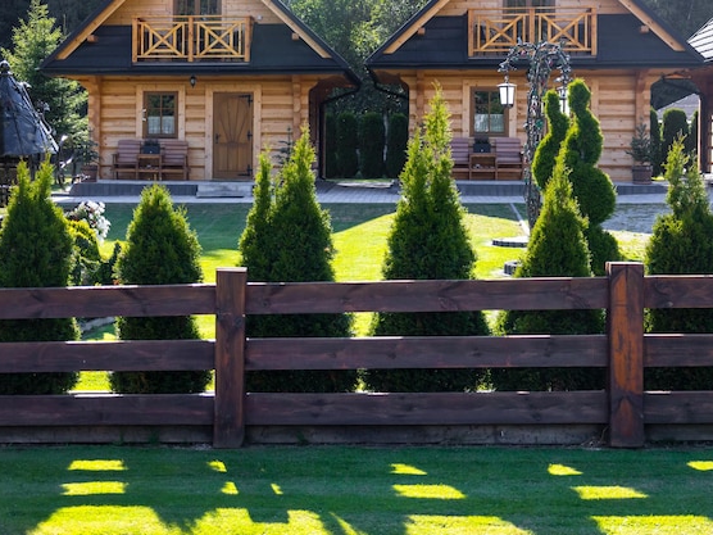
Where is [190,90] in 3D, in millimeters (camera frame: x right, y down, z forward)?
(-3828, -4079, 26937)

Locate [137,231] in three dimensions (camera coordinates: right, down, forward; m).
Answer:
(-1.24, -0.20, 6.64)

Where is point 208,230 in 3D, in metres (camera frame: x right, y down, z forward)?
(-2.37, -0.60, 18.70)

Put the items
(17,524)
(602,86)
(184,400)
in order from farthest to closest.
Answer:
(602,86), (184,400), (17,524)

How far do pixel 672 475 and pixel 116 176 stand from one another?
897 inches

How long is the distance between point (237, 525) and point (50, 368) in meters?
1.77

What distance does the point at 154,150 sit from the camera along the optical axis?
2662 cm

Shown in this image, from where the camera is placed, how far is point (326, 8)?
46.1 m

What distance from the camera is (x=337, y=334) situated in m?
6.61

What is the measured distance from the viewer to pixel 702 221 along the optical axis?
21.8ft

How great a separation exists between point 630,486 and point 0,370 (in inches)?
127

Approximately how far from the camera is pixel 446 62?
25.2 m

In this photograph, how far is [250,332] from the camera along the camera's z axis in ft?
21.5

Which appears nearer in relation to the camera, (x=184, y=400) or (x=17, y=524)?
(x=17, y=524)

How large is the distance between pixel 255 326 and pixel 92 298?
3.11ft

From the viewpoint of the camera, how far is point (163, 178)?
27.1 meters

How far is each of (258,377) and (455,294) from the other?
1222mm

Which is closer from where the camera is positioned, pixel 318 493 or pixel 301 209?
pixel 318 493

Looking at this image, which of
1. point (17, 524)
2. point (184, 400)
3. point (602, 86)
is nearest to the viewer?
point (17, 524)

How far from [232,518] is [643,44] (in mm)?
22640

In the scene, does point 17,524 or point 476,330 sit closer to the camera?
point 17,524

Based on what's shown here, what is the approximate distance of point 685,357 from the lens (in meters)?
6.06

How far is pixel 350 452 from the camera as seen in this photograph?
596cm
